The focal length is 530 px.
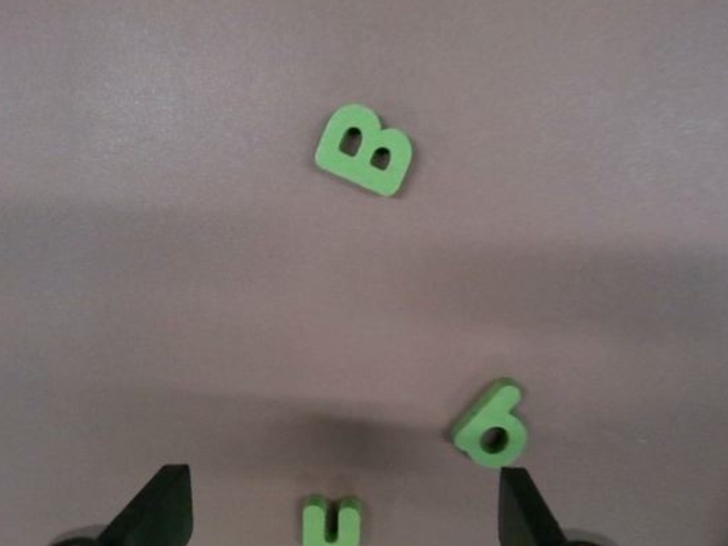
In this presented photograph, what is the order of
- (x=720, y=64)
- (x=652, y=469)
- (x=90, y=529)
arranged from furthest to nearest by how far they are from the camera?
(x=90, y=529) > (x=652, y=469) > (x=720, y=64)

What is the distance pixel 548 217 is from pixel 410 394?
0.277ft

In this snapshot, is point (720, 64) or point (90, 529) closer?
point (720, 64)

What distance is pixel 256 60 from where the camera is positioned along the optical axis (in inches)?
7.46

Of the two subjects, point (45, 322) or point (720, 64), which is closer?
point (720, 64)

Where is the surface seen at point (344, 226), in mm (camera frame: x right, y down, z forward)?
(-7, -17, 196)

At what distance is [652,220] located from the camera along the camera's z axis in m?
0.187

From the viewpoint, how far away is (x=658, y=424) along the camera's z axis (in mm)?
199

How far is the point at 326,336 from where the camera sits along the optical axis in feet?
0.668

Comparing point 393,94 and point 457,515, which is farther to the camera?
point 457,515

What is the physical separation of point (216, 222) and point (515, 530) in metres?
0.144

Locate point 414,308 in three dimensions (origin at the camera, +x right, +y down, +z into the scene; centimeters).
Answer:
(1.9, 1.4, 19.9)

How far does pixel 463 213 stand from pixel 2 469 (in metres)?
0.221

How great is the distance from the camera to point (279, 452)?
21.3 centimetres

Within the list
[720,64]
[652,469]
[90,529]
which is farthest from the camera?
[90,529]

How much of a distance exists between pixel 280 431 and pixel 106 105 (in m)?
0.140

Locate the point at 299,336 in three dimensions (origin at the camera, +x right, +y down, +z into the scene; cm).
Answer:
(-2.5, 2.5, 20.4)

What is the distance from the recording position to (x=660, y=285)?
0.191 metres

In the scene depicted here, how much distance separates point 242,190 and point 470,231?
0.085 meters

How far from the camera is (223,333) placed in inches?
8.13

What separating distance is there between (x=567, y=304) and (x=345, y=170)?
0.313 feet

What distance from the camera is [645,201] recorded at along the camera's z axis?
0.186 metres

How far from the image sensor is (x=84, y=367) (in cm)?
21.4
